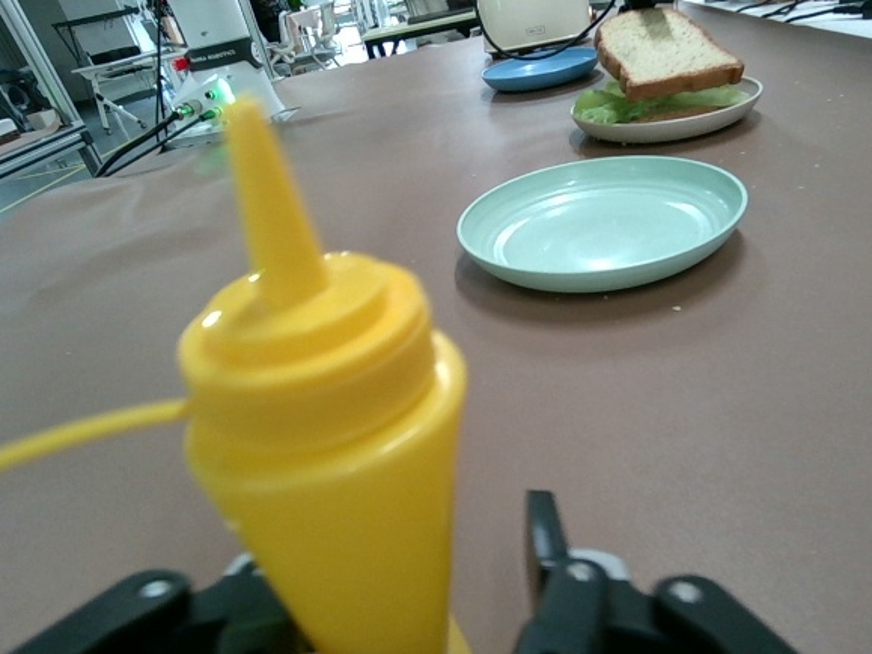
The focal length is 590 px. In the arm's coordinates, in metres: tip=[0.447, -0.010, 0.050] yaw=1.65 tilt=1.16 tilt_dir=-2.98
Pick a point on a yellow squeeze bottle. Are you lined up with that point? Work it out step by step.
Yellow squeeze bottle: pixel (324, 380)
Going straight down, the gripper lands at: (482, 631)
Offset right in the picture ≈ 0.010 m, ignoring height (the point only appears left of the landing spot because of the viewpoint)
Offset up in the picture ≈ -0.054 m, ignoring height (the point only appears above the landing spot because of the viewpoint)
Picture right, in the arm's axes = (cos(yaw), sin(yaw)) = (cos(1.65), sin(1.65)) = (-0.079, 0.997)
Picture up, in the arm's axes = (-sin(yaw), cos(yaw)) = (-0.997, -0.079)
Move = offset right × picture right + offset up × picture up = 0.010 × (-0.079, 0.997) + (-0.054) × (-0.997, -0.079) = (0.053, 0.014) m
New position = tip + move = (0.447, -0.010) + (0.053, 0.014) = (0.500, 0.004) m
Distance to move = √(0.053² + 0.014²) = 0.055 m
Lined up (within 0.02 m)? 0.055 ≥ 0.02, so no
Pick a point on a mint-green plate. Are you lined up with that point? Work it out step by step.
Mint-green plate: pixel (606, 223)
Going straight down, the gripper lands at: (482, 631)
Offset right in the picture ≈ 0.098 m
Offset up in the picture ≈ 0.286 m
Picture right, in the arm's axes = (cos(yaw), sin(yaw)) = (cos(1.65), sin(1.65)) = (-0.079, 0.997)
Picture up, in the arm's axes = (-sin(yaw), cos(yaw)) = (-0.997, -0.079)
Move = offset right × picture right + offset up × picture up = 0.098 × (-0.079, 0.997) + 0.286 × (-0.997, -0.079) = (-0.293, 0.075) m
New position = tip + move = (0.447, -0.010) + (-0.293, 0.075) = (0.154, 0.065) m
Distance to move = √((-0.293)² + 0.075²) = 0.302 m
Lined up (within 0.02 m)? 0.302 ≥ 0.02, so no
